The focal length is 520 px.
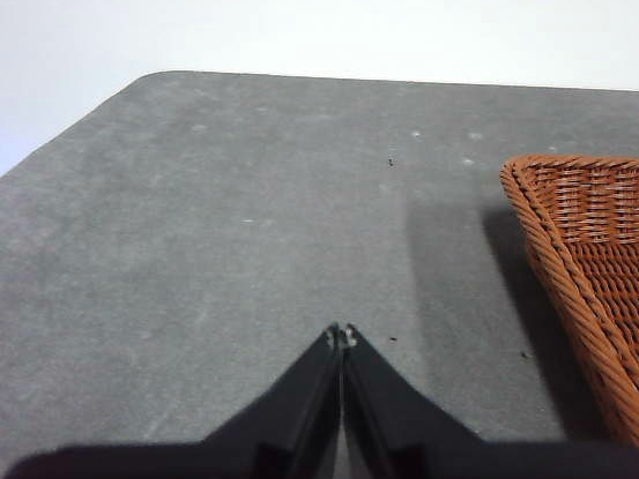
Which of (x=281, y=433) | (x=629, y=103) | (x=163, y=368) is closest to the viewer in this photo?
(x=281, y=433)

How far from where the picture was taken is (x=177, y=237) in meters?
0.39

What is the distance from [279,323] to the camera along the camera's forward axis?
1.012 feet

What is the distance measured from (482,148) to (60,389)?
1.423 ft

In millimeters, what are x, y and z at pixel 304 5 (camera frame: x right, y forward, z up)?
(-19, 682, 304)

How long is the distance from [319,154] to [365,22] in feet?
0.90

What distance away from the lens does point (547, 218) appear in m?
0.29

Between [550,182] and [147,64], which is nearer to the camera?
[550,182]

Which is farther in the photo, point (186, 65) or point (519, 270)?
point (186, 65)

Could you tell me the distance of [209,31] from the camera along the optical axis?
704mm

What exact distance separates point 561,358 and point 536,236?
7.0cm

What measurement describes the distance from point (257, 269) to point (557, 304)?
0.611ft

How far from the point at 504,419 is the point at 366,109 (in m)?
0.46

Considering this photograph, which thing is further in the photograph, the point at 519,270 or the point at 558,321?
the point at 519,270

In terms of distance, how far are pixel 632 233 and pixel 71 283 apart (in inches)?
15.07

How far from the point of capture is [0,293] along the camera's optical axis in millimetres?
328

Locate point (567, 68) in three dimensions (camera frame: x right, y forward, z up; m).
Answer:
(0.341, 0.710, 0.235)

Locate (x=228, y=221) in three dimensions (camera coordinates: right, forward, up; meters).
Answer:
(-0.070, 0.405, 0.014)

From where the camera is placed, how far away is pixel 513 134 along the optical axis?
1.866 ft

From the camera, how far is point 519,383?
0.891 feet

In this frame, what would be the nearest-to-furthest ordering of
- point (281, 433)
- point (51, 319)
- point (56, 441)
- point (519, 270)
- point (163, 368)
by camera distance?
point (281, 433) < point (56, 441) < point (163, 368) < point (51, 319) < point (519, 270)

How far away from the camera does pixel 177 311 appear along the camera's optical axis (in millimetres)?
317

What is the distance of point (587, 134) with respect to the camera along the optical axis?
572 mm
